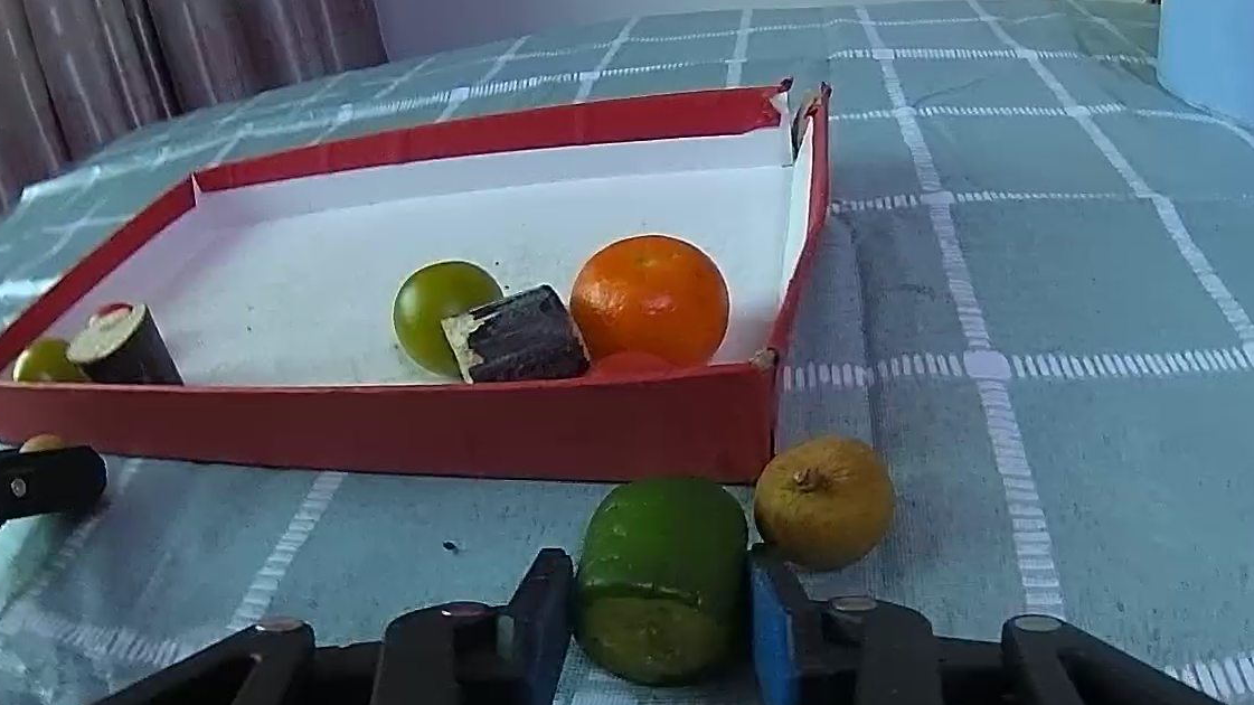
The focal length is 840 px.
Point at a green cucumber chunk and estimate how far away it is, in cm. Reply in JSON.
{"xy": [663, 576], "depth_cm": 12.9}
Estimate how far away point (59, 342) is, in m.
0.261
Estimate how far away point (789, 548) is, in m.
0.162
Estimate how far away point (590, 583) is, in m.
0.131
